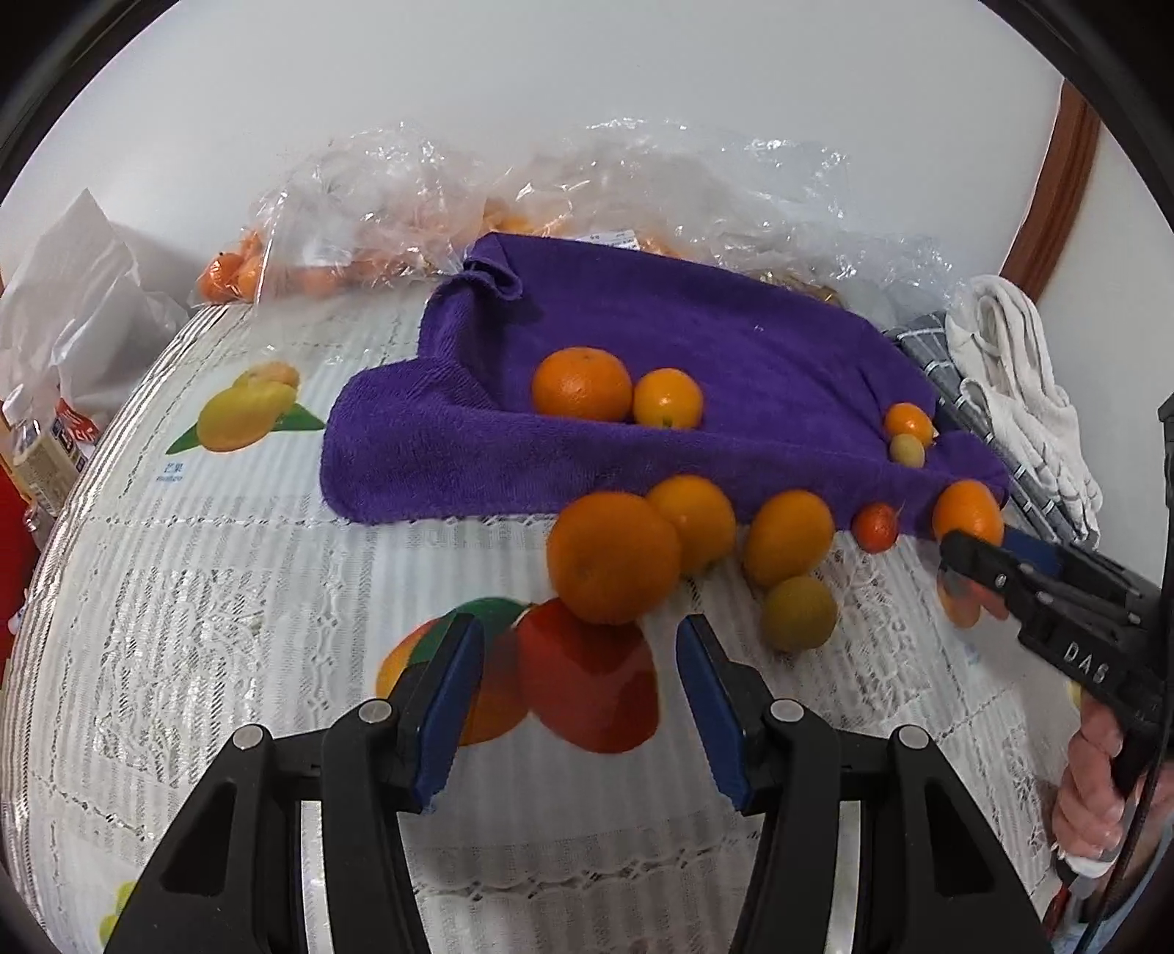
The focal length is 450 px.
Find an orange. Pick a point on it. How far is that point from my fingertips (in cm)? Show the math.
Where the fingertips would meet: pixel (581, 626), depth ≈ 13.1 cm
Orange: pixel (613, 555), depth ≈ 12.1 cm
Ahead = object depth − fingertip depth = 12.1 − 13.1 = -1.0 cm
Right of the fingertips ≈ 0.9 cm
Down from the fingertips ≈ -2.2 cm
Distance = √(ahead² + right² + down²) = √((-1.0)² + 0.9² + (-2.2)²) = 2.6 cm
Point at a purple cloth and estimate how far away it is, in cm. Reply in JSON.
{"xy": [442, 432], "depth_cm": 13.2}
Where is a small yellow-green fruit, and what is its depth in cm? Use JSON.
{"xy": [800, 610], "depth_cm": 13.1}
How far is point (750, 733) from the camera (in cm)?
6.6
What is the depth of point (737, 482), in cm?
15.9
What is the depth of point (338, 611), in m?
0.124
